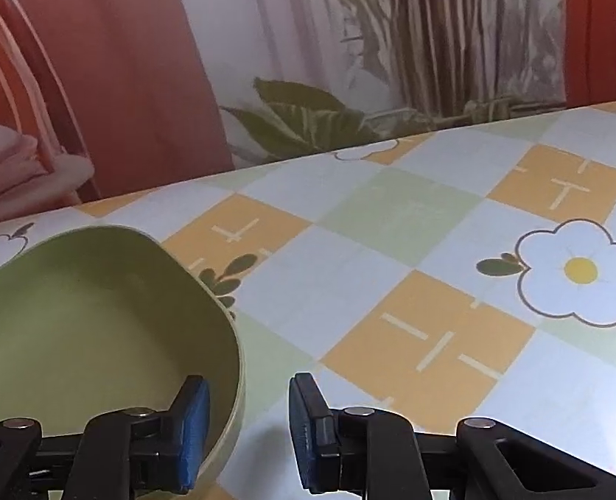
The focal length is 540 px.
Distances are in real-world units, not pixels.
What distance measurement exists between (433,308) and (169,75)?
0.914ft

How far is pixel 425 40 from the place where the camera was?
1.281 feet

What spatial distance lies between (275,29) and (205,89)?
0.070 m

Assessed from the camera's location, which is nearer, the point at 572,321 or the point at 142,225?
the point at 572,321

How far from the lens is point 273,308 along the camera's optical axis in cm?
21.9

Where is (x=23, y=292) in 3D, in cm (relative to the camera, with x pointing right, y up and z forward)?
(-11.0, -1.7, 19.3)

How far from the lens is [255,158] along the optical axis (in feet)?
1.414

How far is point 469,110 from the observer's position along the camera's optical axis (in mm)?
426

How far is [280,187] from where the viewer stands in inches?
11.10

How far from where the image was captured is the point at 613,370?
16.8 centimetres

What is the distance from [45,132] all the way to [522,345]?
37.8 cm

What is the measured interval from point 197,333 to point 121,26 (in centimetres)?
27.6

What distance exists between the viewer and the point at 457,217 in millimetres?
238

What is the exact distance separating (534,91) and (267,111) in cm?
22.2

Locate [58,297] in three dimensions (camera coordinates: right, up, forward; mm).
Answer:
(-96, -19, 197)

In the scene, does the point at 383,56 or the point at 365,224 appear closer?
the point at 365,224

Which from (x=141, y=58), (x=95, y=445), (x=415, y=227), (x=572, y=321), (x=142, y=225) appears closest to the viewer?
(x=95, y=445)

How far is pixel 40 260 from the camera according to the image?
0.196 metres

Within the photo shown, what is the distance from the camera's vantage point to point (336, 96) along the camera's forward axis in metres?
0.410

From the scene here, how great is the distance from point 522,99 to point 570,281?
27.3cm

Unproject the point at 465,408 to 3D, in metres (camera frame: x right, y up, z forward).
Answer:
(0.053, -0.051, 0.171)

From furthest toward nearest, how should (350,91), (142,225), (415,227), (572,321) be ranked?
(350,91) → (142,225) → (415,227) → (572,321)

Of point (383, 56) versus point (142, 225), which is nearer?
point (142, 225)
